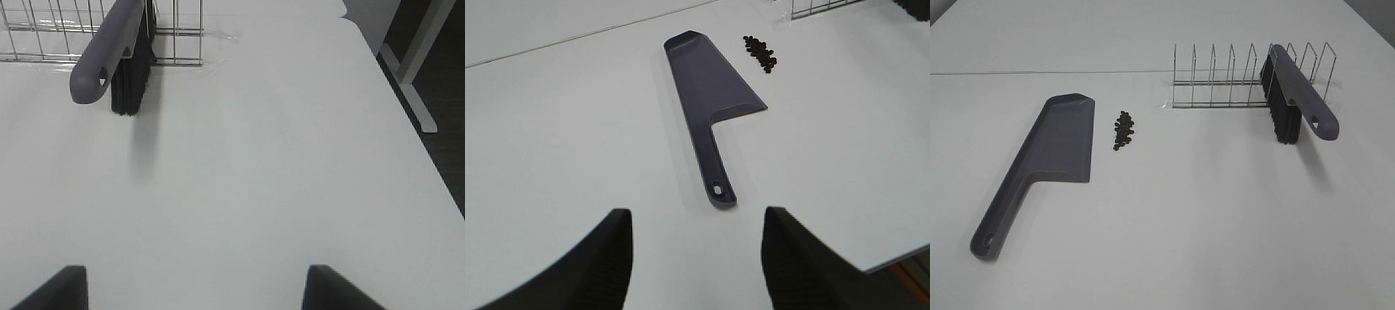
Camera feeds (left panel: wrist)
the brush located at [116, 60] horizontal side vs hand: left
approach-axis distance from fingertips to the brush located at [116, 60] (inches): 12.1
